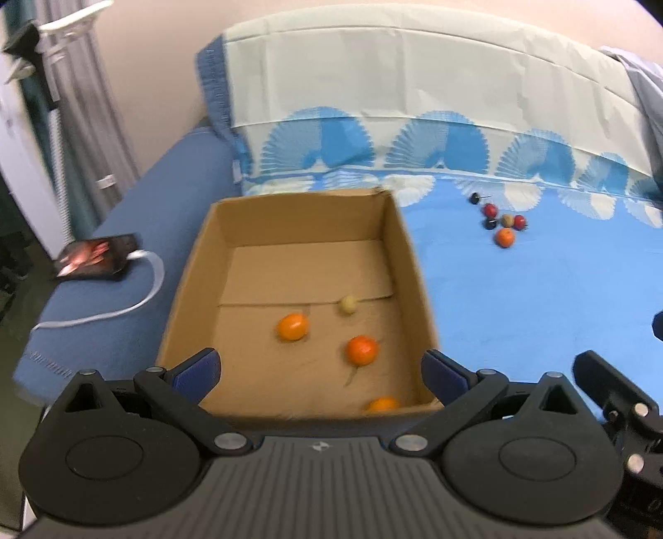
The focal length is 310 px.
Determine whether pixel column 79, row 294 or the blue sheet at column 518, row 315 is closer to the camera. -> Pixel column 79, row 294 is closer to the camera.
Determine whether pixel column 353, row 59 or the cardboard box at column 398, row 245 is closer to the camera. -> The cardboard box at column 398, row 245 is closer to the camera.
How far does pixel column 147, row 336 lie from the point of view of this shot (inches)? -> Estimated at 13.2 in.
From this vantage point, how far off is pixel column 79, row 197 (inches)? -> About 25.7 in from the camera.
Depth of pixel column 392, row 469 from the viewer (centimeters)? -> Somewhere near 4.9 cm.
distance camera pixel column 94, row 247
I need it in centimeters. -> Pixel column 94, row 247 sits about 35.5 cm away.
